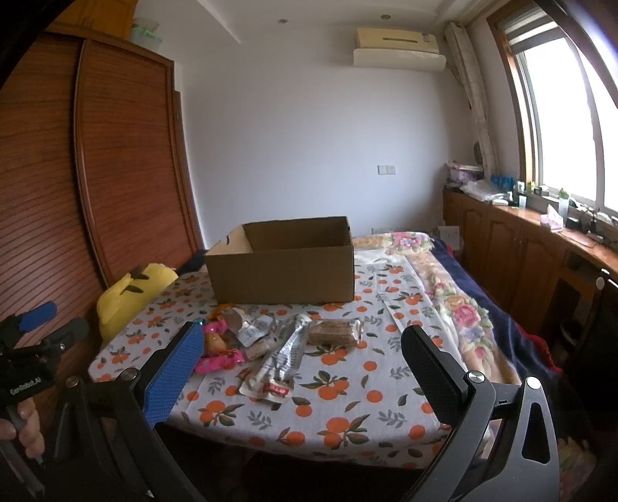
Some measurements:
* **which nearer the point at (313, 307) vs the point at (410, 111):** The point at (313, 307).
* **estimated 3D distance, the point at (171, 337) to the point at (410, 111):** 2394 mm.
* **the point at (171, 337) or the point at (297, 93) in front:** The point at (171, 337).
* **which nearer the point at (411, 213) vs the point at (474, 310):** The point at (474, 310).
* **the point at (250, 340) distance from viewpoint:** 365 mm.
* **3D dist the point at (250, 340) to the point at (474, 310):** 806 mm.
